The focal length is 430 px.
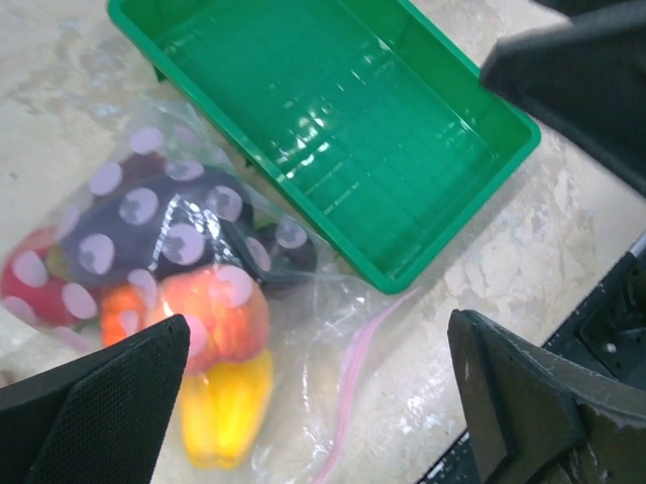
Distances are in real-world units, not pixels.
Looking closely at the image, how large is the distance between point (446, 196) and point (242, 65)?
0.258 meters

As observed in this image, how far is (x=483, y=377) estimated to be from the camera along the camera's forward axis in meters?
0.109

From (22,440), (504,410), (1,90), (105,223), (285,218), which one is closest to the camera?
(22,440)

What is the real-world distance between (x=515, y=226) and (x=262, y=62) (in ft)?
1.076

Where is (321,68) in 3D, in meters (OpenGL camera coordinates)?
(-0.001, 0.191, -0.479)

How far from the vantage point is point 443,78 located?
1.535 feet

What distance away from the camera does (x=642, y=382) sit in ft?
1.416

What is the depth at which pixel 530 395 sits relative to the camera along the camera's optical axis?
0.083 m

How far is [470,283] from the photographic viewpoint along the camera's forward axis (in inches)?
17.38

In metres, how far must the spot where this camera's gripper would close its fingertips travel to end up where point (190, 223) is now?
0.161

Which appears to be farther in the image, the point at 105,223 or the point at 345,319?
the point at 345,319

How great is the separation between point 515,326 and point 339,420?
8.05 inches

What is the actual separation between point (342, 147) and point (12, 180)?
0.307 meters

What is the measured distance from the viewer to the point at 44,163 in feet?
1.346

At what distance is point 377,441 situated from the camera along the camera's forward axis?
389 millimetres

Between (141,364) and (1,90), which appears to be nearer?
(141,364)

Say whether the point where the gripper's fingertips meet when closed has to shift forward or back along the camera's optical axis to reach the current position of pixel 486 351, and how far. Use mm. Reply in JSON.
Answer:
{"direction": "back", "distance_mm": 38}

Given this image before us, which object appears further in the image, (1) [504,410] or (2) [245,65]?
(2) [245,65]

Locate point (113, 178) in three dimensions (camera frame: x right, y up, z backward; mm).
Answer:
(-141, 42, -301)

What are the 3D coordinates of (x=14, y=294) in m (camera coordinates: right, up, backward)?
(-0.212, -0.037, -0.309)

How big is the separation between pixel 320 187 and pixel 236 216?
0.533ft

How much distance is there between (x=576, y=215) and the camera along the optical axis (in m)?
0.483

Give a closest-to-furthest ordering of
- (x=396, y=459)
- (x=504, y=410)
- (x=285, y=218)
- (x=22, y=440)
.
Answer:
1. (x=22, y=440)
2. (x=504, y=410)
3. (x=285, y=218)
4. (x=396, y=459)

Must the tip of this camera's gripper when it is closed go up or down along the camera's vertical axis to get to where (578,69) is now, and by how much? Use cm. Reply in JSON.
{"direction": "up", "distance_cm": 6.9}

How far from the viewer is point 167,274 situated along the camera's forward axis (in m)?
0.274

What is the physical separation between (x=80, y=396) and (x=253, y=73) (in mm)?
437

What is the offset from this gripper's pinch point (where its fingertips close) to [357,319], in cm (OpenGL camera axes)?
(3.3, -4.9, -26.7)
